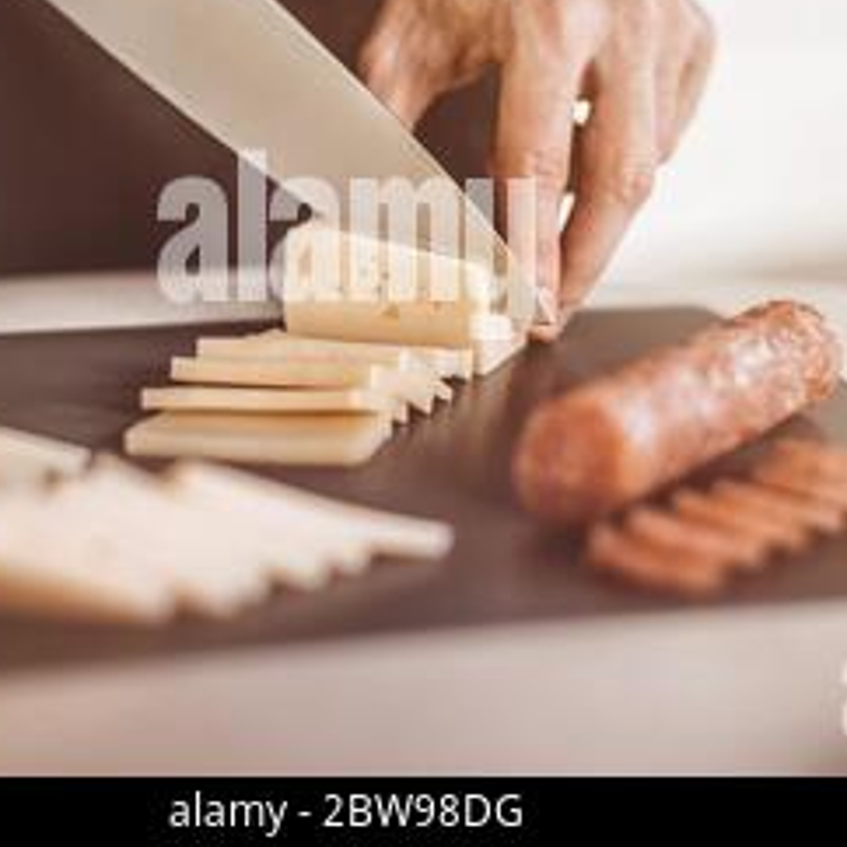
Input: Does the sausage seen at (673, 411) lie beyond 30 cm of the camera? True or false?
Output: true
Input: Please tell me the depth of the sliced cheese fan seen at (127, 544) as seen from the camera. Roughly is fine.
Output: about 81 cm
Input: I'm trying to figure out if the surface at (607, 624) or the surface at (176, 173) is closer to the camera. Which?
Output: the surface at (607, 624)
